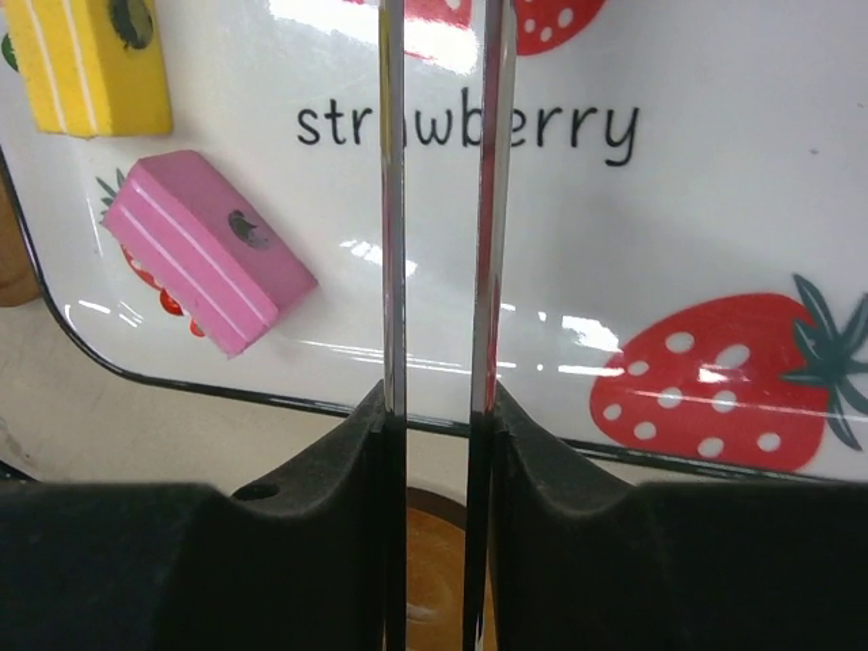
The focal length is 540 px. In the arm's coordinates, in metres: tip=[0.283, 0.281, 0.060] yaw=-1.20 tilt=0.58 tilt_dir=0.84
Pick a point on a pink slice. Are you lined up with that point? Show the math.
Pink slice: at (204, 251)
Going straight down, the gripper lands at: (476, 332)
Gap right in the image ≈ -0.085 m
Gap up in the image ≈ 0.031 m
Image right, in the arm's axes = (cos(yaw), sin(yaw)) = (cos(-1.20), sin(-1.20)) = (0.362, -0.932)
Image up, in the arm's axes = (-sin(yaw), cos(yaw)) = (0.932, 0.362)
Move = gap right · image right + gap up · image up = -0.085 · (0.362, -0.932) + 0.031 · (0.932, 0.362) = (-0.002, 0.090) m
New position = tip + move = (0.283, 0.281) + (-0.002, 0.090) = (0.281, 0.371) m
Length of the move = √((-0.002)² + 0.090²) = 0.090 m
Lined up (within 0.02 m)? 0.090 ≥ 0.02, so no
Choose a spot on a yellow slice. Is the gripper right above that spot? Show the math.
Yellow slice: at (88, 61)
Going straight down, the gripper lands at: (476, 332)
Gap right in the image ≈ -0.113 m
Gap up in the image ≈ 0.088 m
Image right, in the arm's axes = (cos(yaw), sin(yaw)) = (cos(-1.20), sin(-1.20)) = (0.362, -0.932)
Image up, in the arm's axes = (-sin(yaw), cos(yaw)) = (0.932, 0.362)
Move = gap right · image right + gap up · image up = -0.113 · (0.362, -0.932) + 0.088 · (0.932, 0.362) = (0.041, 0.137) m
New position = tip + move = (0.283, 0.281) + (0.041, 0.137) = (0.324, 0.418) m
Length of the move = √(0.041² + 0.137²) = 0.143 m
Lined up (within 0.02 m)? 0.143 ≥ 0.02, so no
